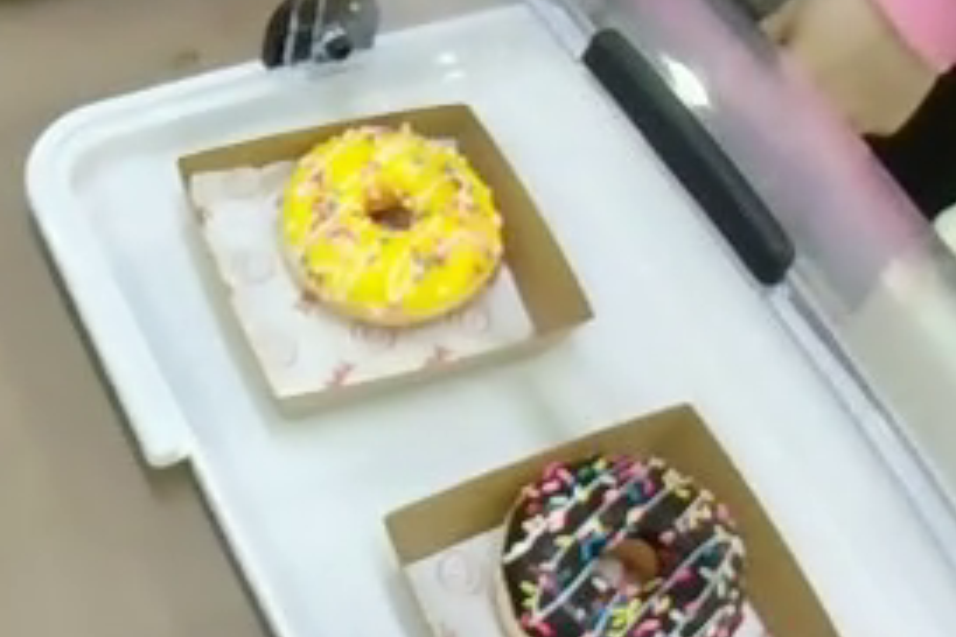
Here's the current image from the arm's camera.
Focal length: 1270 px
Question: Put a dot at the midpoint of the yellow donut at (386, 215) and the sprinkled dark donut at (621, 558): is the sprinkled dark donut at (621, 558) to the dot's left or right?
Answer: Right.

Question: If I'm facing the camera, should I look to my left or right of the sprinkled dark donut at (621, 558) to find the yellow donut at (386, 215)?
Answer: Right.

